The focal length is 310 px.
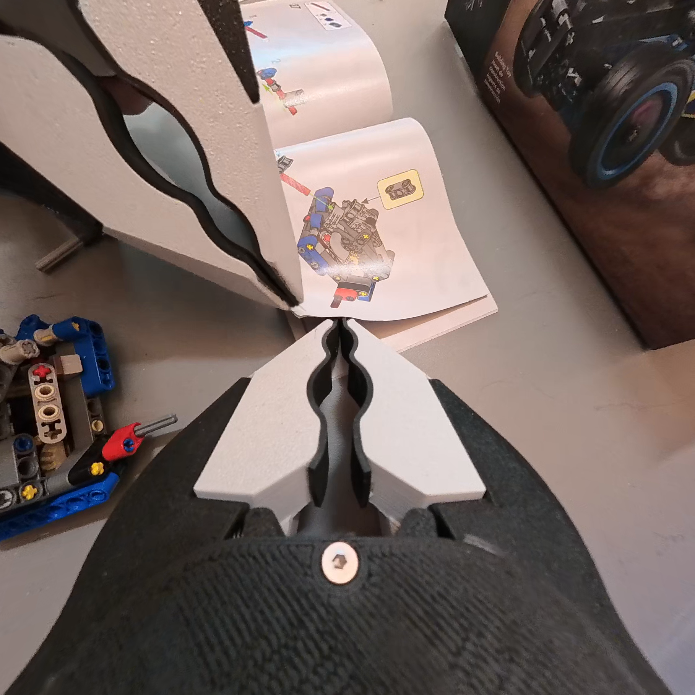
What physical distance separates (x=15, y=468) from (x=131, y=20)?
0.431ft

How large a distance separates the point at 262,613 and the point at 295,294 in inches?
3.86

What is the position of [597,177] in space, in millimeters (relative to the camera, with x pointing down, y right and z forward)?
(-82, 120, 153)

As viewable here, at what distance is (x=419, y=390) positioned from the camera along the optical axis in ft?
0.30

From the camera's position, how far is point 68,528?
12.3 centimetres

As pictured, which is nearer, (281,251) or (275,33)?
(281,251)

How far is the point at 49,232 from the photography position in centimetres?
15.8

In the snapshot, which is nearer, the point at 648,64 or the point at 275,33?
the point at 648,64

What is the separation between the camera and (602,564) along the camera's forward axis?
0.13m

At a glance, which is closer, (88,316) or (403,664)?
(403,664)

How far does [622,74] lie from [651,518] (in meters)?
0.19

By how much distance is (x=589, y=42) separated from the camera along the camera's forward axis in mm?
138

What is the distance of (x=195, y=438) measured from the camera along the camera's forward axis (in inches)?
2.92

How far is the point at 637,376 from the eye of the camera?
15.9cm

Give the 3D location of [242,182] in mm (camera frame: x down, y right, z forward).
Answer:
(-50, -32, 93)

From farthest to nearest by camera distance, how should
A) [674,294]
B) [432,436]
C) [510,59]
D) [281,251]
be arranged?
[510,59] → [674,294] → [281,251] → [432,436]

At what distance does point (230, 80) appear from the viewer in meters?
0.08

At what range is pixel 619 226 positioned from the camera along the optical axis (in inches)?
5.96

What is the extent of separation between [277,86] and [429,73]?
10.8 cm

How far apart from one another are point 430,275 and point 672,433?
0.14 m

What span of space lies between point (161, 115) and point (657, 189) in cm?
25.9

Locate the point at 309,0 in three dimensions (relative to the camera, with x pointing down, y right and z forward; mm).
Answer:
(-240, -27, 214)

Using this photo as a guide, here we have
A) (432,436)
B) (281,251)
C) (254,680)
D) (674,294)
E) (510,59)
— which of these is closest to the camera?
(254,680)
